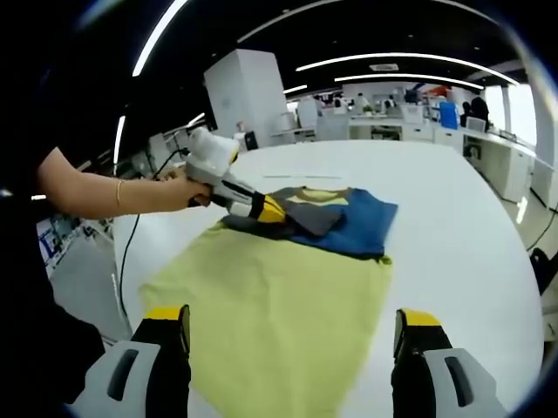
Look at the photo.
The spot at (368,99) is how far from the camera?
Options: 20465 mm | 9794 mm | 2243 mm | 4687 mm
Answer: 4687 mm
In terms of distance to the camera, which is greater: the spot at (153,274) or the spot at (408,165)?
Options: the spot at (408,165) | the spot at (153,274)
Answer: the spot at (408,165)
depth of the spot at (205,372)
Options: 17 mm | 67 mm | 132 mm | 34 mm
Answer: 132 mm
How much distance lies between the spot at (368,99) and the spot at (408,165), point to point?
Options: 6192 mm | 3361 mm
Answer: 6192 mm
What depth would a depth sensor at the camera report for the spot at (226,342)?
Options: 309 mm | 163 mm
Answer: 163 mm
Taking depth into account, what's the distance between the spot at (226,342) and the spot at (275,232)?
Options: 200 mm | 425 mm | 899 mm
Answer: 200 mm
